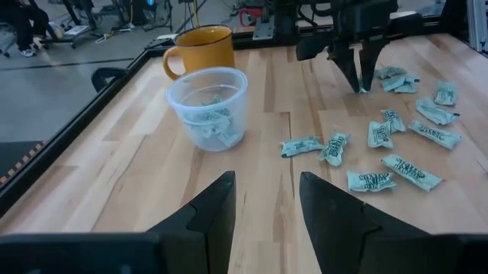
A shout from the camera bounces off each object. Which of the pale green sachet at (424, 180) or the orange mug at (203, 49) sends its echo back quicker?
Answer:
the pale green sachet
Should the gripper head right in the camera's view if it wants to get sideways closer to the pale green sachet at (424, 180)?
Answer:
yes
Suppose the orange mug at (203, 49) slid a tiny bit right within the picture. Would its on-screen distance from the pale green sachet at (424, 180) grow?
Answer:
no
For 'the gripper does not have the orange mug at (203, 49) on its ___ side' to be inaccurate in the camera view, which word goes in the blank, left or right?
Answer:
left
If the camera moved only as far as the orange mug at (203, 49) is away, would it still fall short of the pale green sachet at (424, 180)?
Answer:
no
